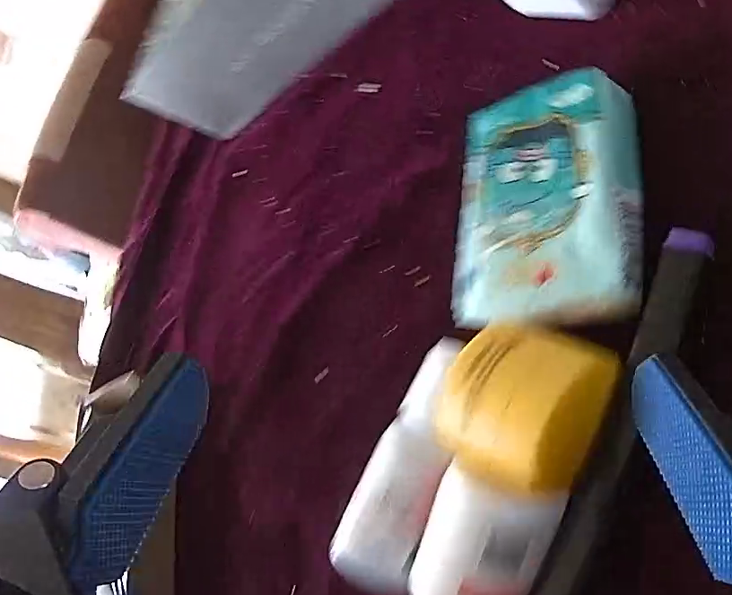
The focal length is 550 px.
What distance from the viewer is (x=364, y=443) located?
227 mm

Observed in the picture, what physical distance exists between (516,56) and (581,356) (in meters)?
0.139

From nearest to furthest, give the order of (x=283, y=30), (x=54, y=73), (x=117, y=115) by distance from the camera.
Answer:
1. (x=283, y=30)
2. (x=117, y=115)
3. (x=54, y=73)

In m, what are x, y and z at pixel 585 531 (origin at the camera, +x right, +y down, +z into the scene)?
(0.052, 0.060, 0.121)

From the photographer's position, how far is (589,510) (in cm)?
12.2

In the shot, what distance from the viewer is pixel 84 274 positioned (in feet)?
10.304

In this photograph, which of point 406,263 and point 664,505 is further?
point 406,263

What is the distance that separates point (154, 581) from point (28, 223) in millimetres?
1327

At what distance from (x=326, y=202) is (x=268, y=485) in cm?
15.6

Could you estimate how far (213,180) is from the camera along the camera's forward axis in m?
0.455

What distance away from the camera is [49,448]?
2.717 metres

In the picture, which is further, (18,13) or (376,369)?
(18,13)

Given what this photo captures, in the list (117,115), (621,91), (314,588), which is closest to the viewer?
(621,91)

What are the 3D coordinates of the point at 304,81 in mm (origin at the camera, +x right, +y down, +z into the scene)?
(-45, -149, 364)

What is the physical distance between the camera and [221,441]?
336 millimetres

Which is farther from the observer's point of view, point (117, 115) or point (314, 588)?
point (117, 115)

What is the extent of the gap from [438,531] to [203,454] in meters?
0.256

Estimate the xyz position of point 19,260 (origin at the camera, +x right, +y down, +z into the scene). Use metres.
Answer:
(-2.095, -0.136, 2.868)

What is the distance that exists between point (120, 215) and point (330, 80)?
1251mm

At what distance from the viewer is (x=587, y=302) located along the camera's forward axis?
138 millimetres

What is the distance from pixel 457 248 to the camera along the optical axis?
0.210m

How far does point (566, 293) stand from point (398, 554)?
0.094 metres

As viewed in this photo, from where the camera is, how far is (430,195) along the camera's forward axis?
0.753 ft
